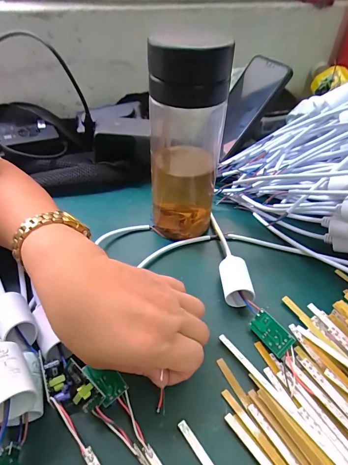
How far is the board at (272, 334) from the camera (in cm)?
25.8
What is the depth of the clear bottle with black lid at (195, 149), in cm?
30.8
